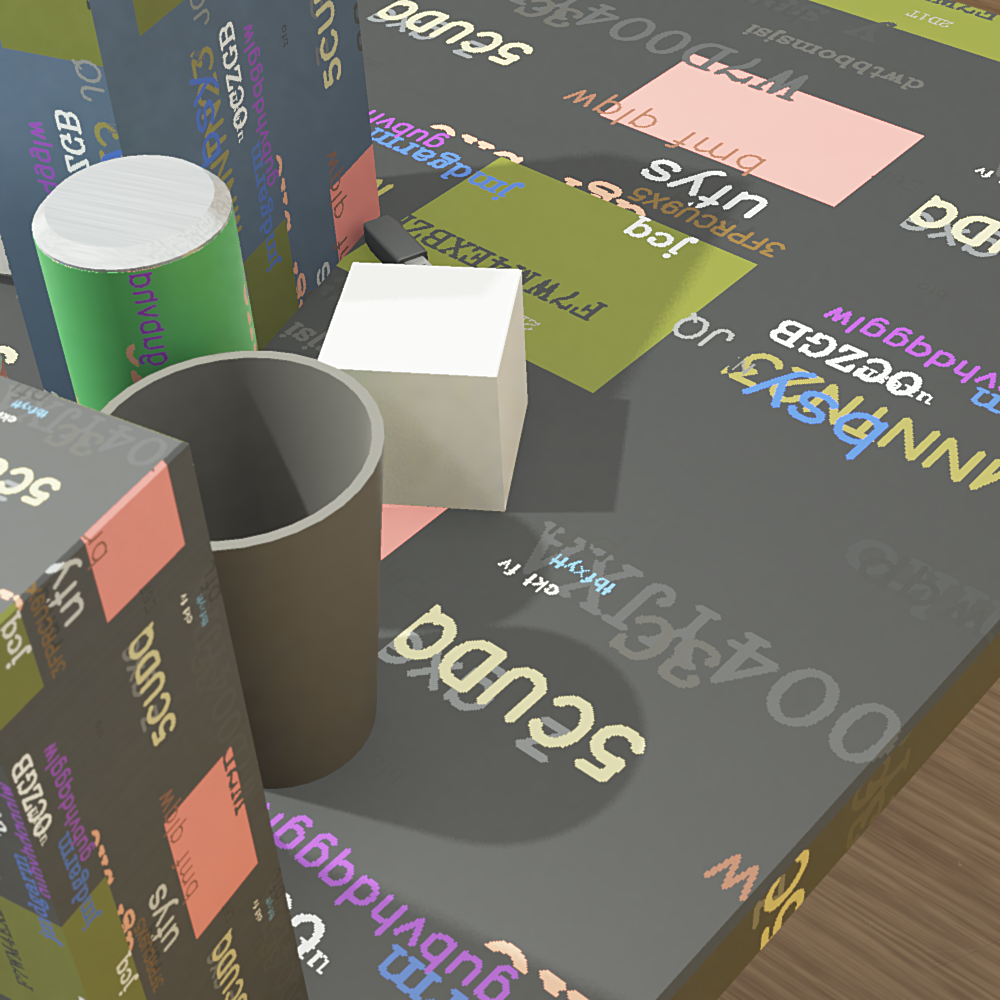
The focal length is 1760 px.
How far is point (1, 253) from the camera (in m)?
0.666
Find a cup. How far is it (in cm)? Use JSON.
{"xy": [299, 574], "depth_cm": 42.5}
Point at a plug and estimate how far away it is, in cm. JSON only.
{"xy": [393, 243], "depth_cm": 66.7}
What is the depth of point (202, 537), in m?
0.327
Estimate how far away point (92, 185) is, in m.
0.473
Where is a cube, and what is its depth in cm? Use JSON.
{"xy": [438, 376], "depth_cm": 53.4}
